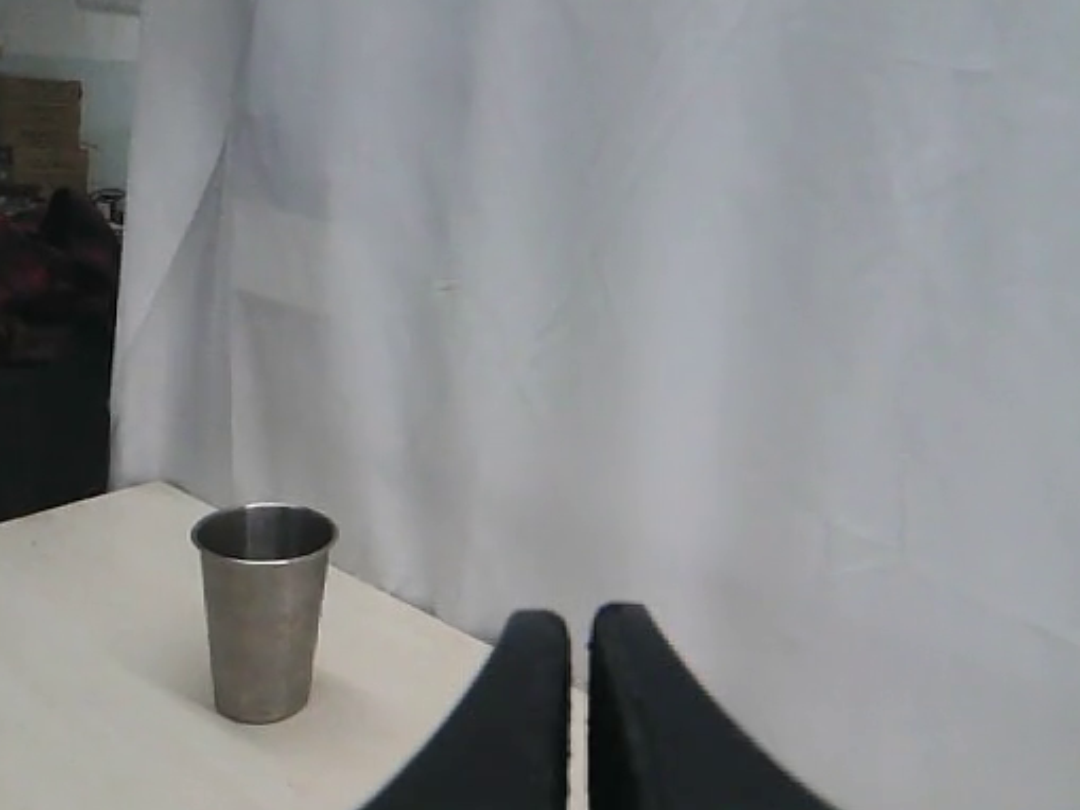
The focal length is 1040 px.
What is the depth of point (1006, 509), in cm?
57.3
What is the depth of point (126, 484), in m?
1.006
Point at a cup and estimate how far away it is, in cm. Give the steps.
Location: (262, 550)
Edge pixels: (259, 503), (290, 715)
Apparent size = √((290 - 259)² + (715 - 503)²) = 214 px
Actual size ≈ 14.1 cm
Distance from the camera = focal length × actual size / apparent size = 1040 × 14.1 / 214 = 68.5 cm
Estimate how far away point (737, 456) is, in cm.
65.7
